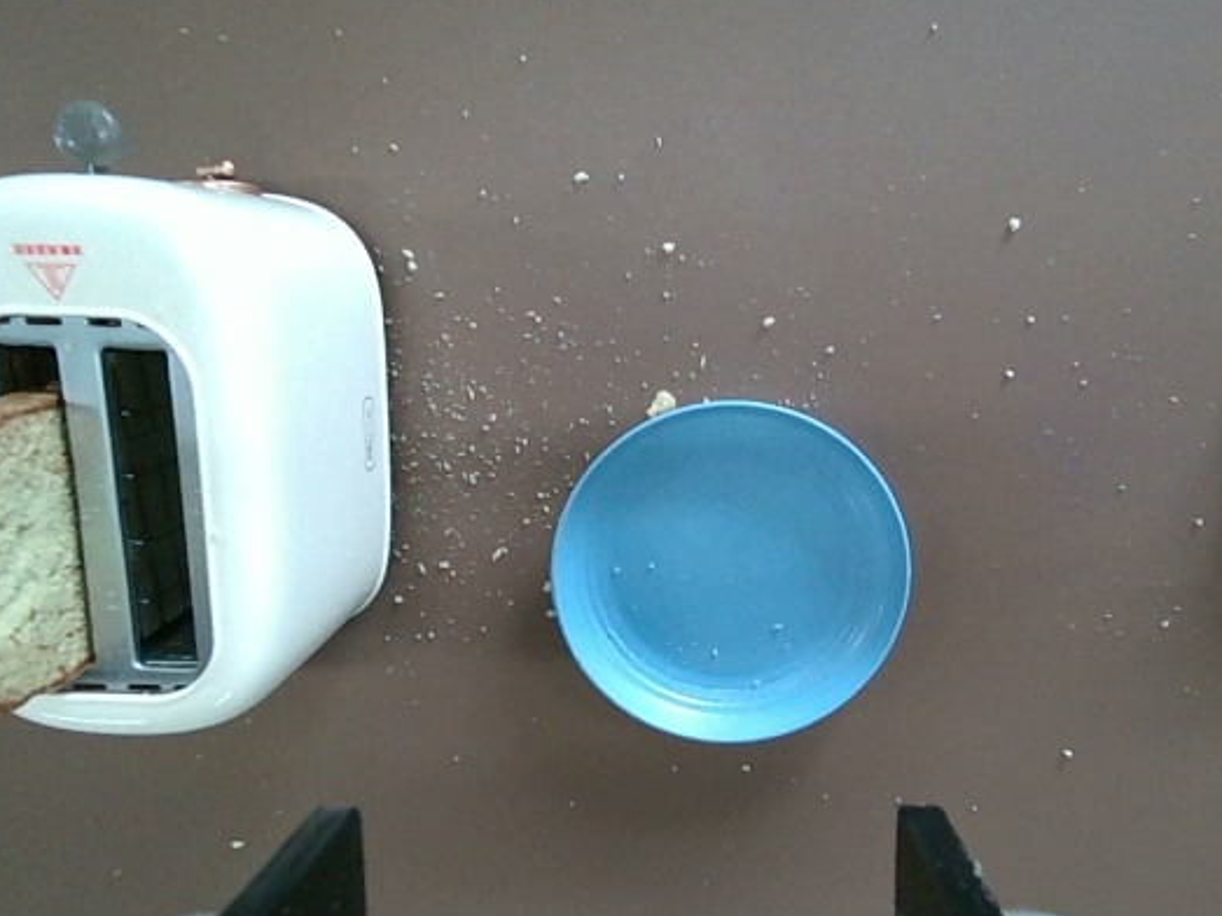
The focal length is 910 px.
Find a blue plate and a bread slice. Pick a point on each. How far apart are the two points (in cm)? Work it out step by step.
Blue plate: pixel (732, 554), depth ~ 51.5 cm
Bread slice: pixel (10, 580), depth ~ 32.4 cm
Offset across the image ~ 26.9 cm
Depth offset = 51.5 - 32.4 = 19.1 cm
Distance = sqrt(offset across the image**2 + depth offset**2) = sqrt(26.9**2 + 19.1**2) = 33.0 cm
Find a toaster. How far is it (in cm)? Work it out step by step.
Pixel: (202, 316)
Edge pixels: (162, 181), (162, 732)
Span in the image = 732 - 181 = 551 px
Actual span ~ 21.6 cm
Depth = focal length * actual span / span in the image = 910 * 21.6 / 551 = 35.7 cm
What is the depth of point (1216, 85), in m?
0.466
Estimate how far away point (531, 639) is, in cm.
53.2
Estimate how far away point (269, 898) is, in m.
0.119
